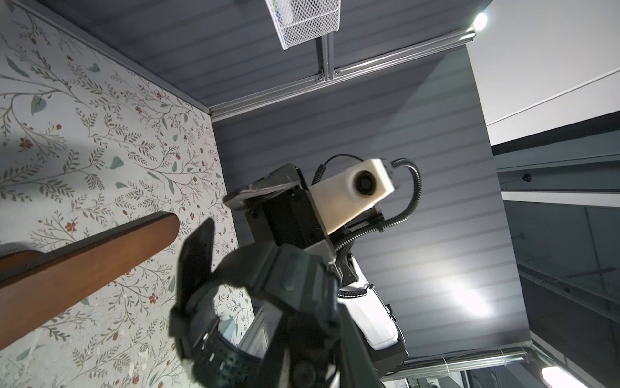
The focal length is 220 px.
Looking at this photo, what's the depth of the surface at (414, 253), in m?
The surface at (414, 253) appears at a camera distance of 0.766 m.

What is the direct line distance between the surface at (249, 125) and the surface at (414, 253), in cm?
A string stretched from the surface at (249, 125) to the surface at (414, 253) would measure 74.5 cm.

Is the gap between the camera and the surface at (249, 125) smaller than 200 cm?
yes

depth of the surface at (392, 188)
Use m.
The z-distance from the camera to the surface at (392, 188) is 0.177 m.

